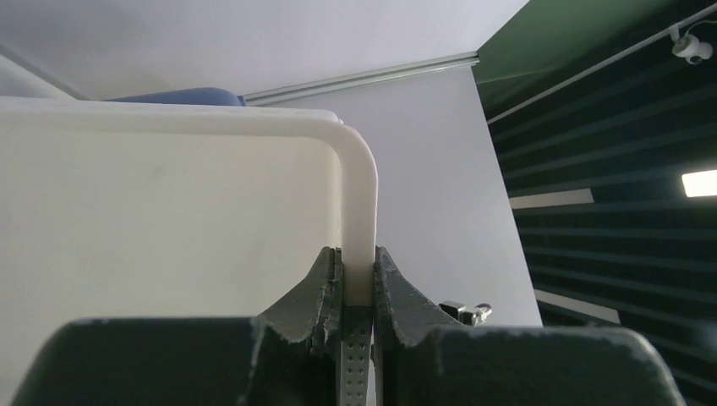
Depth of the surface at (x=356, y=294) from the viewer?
12.2 cm

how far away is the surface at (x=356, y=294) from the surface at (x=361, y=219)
2.5 cm

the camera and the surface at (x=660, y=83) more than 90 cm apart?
yes

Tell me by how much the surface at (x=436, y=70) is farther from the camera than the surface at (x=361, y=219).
85.9 cm

